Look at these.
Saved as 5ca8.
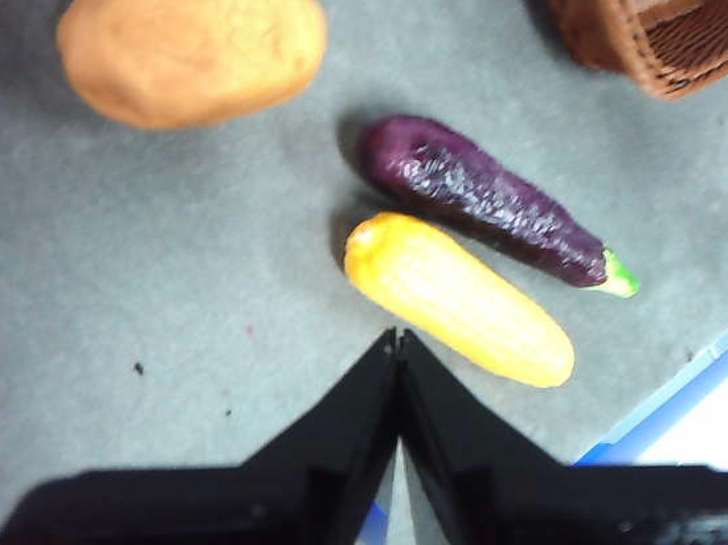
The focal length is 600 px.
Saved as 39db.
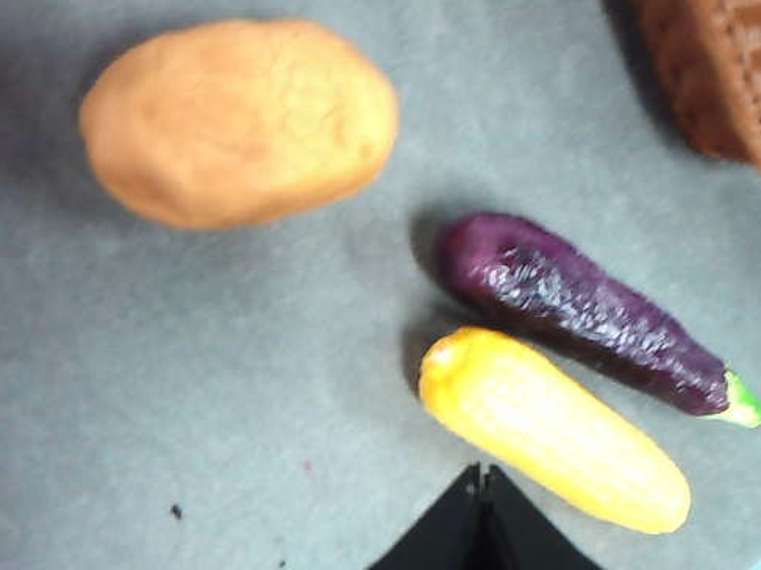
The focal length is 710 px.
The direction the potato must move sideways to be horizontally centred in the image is right.
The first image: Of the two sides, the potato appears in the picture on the left.
